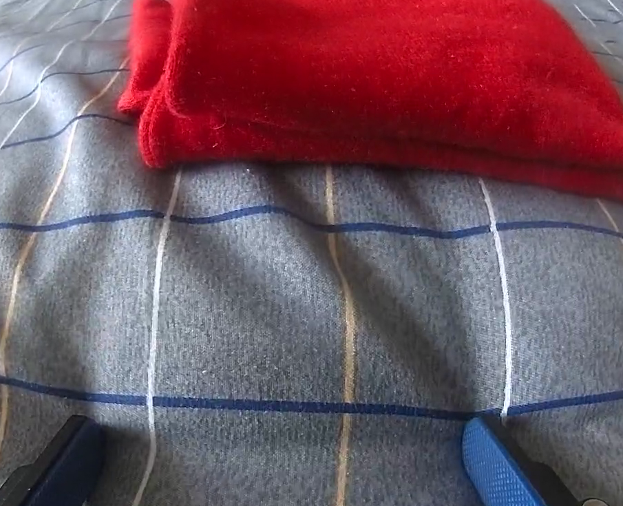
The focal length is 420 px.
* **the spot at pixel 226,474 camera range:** 8 centimetres
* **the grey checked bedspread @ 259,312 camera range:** 10 centimetres
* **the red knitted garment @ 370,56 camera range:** 11 centimetres
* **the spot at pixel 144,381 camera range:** 9 centimetres
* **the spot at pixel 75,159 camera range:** 13 centimetres
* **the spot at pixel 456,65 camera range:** 11 centimetres
